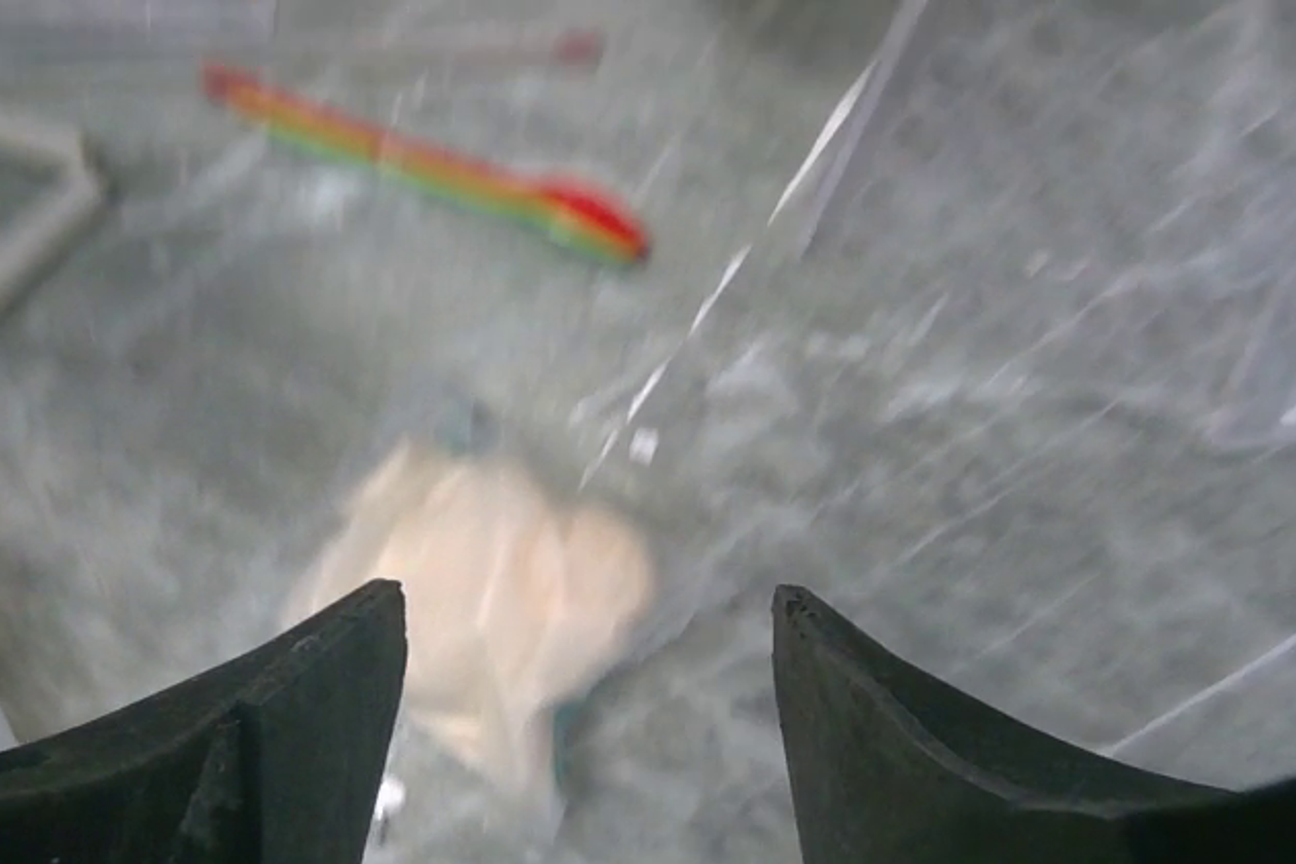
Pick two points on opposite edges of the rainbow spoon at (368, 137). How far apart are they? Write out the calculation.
Real span ≈ 14.7 cm
Endpoints: (205, 76), (649, 244)
Span in the image = √((649 - 205)² + (244 - 76)²) = 475 px
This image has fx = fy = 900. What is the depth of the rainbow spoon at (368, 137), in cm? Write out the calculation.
Depth = focal length · real span / span in the image = 900 · 14.7 / 475 = 27.9 cm
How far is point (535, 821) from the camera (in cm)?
25.3
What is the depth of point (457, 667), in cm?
24.0
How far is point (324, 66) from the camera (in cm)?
26.8
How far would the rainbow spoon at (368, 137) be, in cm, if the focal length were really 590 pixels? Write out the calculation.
Depth = focal length · real span / span in the image = 590 · 14.7 / 475 = 18.3 cm
